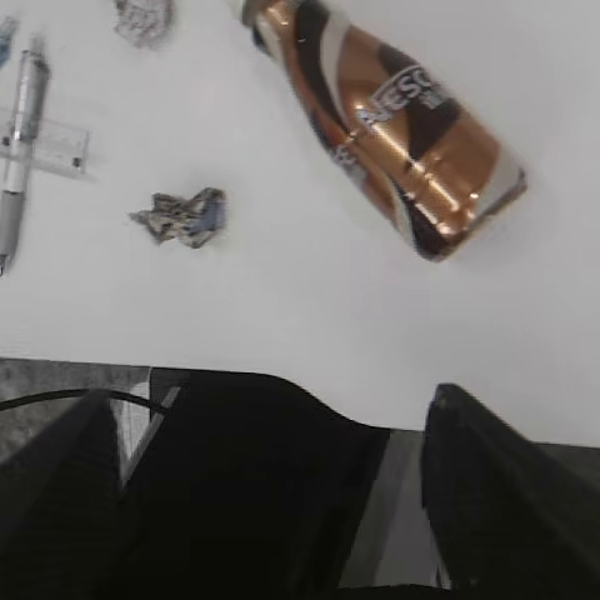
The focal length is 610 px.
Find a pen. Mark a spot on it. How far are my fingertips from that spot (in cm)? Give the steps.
Where the fingertips would meet: pixel (266, 405), depth: about 12.1 cm
Pen: pixel (35, 74), depth: about 36.0 cm
Forward = object depth - fingertip depth = 36.0 - 12.1 = 23.9 cm
Right of the fingertips: about -13.7 cm
Down from the fingertips: about -14.4 cm
Straight-line distance = sqrt(forward^2 + right^2 + down^2) = sqrt(23.9^2 + (-13.7)^2 + (-14.4)^2) = 31.1 cm
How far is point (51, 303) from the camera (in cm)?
38.4
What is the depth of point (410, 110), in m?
0.252
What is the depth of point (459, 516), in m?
0.099
